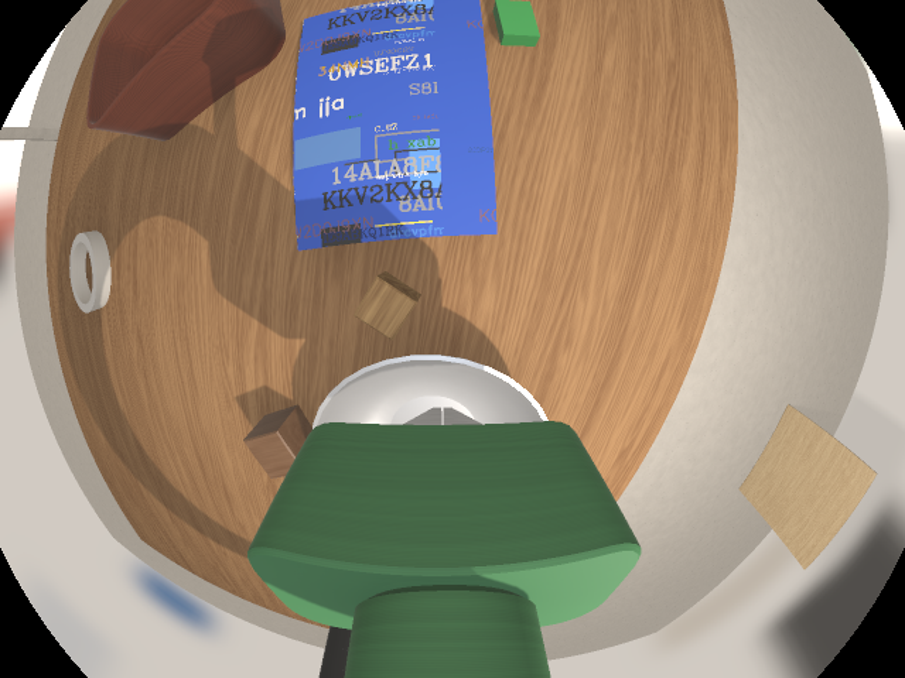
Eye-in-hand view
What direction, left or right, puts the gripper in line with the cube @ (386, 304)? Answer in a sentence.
The lateral correction needed for the cube @ (386, 304) is to the left.
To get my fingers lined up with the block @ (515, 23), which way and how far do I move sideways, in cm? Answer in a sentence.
The lateral move that lines the hand up with the block @ (515, 23) is 5.2 cm to the right.
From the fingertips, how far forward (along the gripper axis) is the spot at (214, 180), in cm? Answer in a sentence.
In the pointing direction, the distance still to close between the jaws and the spot at (214, 180) is 7.0 cm.
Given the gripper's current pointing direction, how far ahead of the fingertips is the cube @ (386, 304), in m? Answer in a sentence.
Only counting the approach direction, the cube @ (386, 304) is forward of the fingertip plane by 0.035 m.
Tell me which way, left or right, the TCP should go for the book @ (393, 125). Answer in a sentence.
In the photo, the book @ (393, 125) is found to the left of the gripper.
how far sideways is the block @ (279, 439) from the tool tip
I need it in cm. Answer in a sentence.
The side offset from the fingertips to the block @ (279, 439) works out to 12.6 cm to the left.
